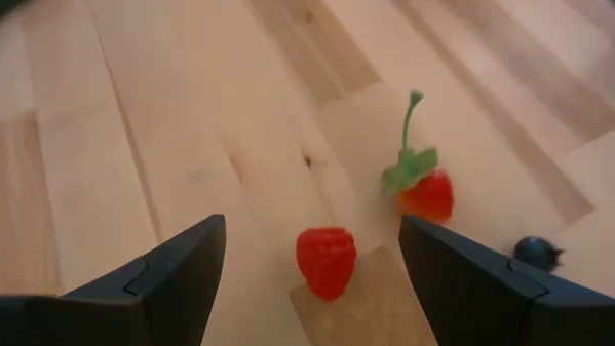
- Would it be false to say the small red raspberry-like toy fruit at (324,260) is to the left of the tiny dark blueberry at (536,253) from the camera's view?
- no
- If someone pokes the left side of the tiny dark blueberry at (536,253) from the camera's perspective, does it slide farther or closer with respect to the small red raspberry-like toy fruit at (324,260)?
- farther
